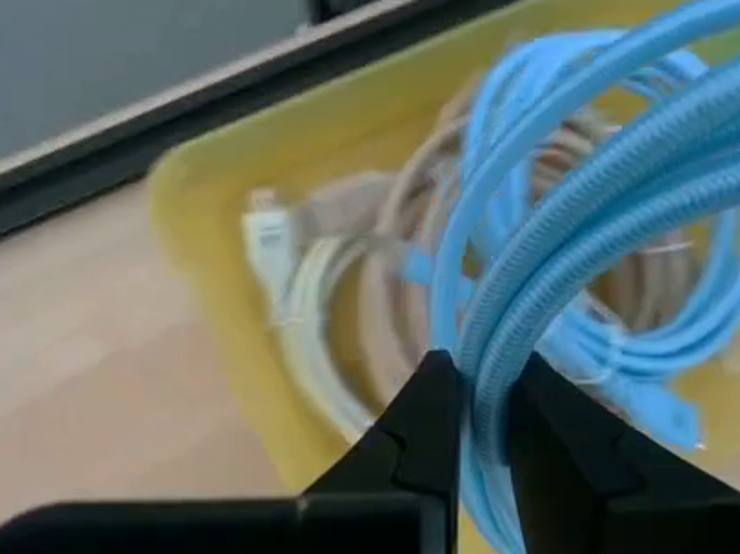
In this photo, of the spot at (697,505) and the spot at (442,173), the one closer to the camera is the spot at (697,505).
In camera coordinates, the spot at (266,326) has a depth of 25.8cm.
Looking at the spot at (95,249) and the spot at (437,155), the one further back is the spot at (95,249).
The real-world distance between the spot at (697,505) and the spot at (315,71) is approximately 24.1cm.
